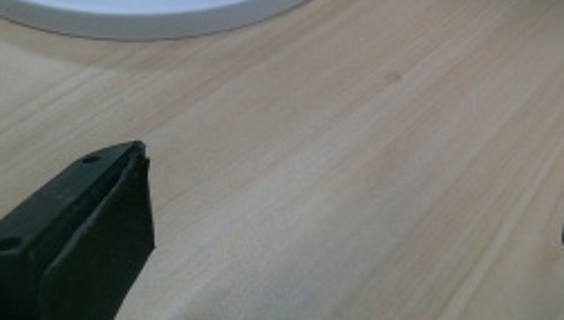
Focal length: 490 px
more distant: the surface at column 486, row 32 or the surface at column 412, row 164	the surface at column 486, row 32
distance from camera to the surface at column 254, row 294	0.140 m
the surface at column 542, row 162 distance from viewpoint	0.169 m
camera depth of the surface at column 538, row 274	0.147 m
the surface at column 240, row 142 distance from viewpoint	0.166 m
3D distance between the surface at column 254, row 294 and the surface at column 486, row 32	0.148 m
